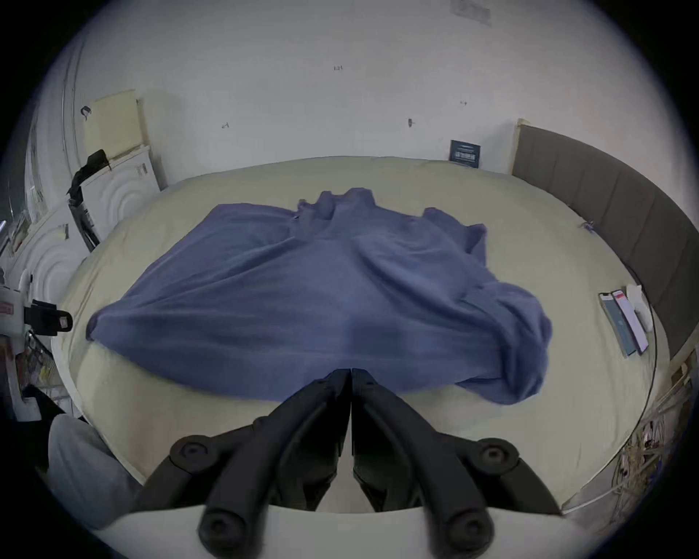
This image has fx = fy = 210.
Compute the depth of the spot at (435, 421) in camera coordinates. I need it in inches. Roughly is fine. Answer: 5 in
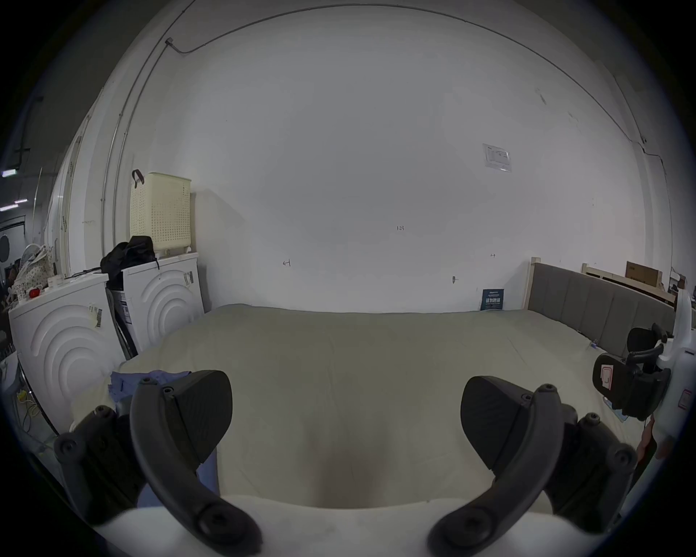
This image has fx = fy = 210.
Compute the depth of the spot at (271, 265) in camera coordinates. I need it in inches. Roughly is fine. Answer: 45 in
